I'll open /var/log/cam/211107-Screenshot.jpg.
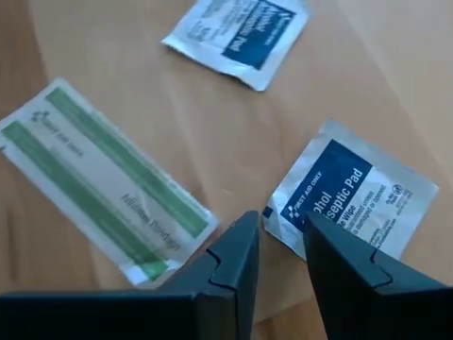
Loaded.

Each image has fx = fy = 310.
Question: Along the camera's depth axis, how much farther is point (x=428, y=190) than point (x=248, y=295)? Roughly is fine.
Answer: about 35 millimeters

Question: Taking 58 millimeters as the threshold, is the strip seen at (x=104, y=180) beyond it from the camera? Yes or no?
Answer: yes

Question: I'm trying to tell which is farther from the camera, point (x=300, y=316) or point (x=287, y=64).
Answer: point (x=287, y=64)

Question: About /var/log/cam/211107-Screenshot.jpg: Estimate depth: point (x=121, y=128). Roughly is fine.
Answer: about 127 millimeters

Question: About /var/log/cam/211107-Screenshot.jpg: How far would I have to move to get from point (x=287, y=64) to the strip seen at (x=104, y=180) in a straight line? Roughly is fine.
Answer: about 89 millimeters

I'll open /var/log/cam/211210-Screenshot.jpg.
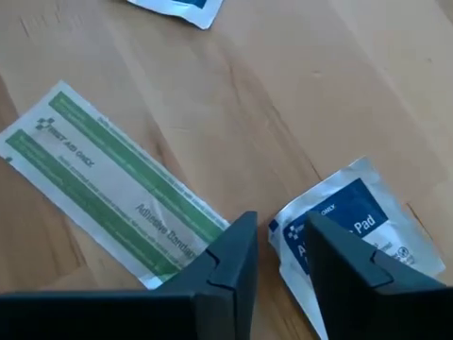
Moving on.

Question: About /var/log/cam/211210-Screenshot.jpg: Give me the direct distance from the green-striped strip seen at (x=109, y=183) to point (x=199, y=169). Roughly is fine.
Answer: about 33 millimeters

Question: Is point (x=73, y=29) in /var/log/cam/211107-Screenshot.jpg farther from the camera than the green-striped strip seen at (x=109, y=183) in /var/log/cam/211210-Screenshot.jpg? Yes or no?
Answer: yes

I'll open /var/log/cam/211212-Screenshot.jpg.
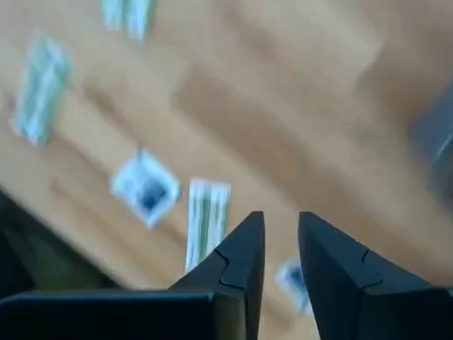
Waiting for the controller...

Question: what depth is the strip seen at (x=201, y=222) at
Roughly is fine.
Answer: about 286 millimeters

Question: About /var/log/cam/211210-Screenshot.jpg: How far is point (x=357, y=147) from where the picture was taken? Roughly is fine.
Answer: about 117 millimeters

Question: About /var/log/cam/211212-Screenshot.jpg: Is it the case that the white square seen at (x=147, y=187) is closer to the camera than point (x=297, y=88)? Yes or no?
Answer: no

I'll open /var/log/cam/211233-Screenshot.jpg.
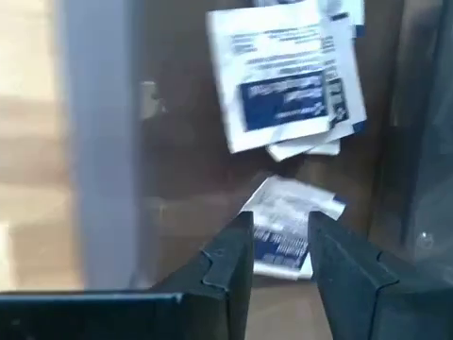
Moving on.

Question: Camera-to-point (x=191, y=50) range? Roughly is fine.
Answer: about 130 millimeters

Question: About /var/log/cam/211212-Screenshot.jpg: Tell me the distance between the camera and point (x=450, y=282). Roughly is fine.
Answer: about 242 millimeters

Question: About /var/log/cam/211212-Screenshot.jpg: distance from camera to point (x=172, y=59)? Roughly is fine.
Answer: about 242 millimeters

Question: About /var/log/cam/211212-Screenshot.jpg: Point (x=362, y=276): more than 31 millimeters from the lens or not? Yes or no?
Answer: yes

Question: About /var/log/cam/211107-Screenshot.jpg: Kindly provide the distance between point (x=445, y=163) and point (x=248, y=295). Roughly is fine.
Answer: about 98 millimeters

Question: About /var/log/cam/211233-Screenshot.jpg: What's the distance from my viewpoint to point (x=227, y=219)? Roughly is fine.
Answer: about 151 millimeters

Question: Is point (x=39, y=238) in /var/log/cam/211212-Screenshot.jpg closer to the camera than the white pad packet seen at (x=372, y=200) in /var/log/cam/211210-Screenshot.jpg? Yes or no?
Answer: no

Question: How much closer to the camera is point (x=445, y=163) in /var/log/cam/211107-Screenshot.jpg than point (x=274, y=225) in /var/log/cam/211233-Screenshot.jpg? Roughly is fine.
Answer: 33 millimeters

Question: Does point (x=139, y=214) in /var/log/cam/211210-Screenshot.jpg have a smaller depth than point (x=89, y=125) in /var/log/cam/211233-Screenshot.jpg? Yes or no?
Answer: yes

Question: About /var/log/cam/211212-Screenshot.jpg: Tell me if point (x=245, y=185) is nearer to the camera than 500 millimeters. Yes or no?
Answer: yes

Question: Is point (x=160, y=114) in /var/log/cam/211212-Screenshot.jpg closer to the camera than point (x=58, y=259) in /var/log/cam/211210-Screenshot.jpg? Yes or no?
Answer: no

